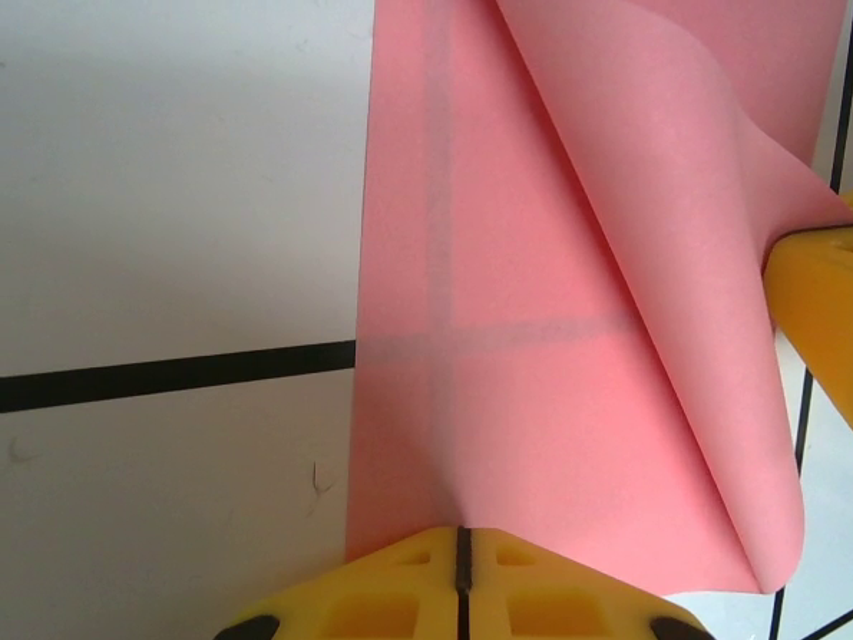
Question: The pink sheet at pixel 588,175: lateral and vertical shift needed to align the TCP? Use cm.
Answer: right by 1.9 cm and up by 5.7 cm

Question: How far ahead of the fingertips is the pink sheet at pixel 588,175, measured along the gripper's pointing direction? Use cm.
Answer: roughly 2.0 cm

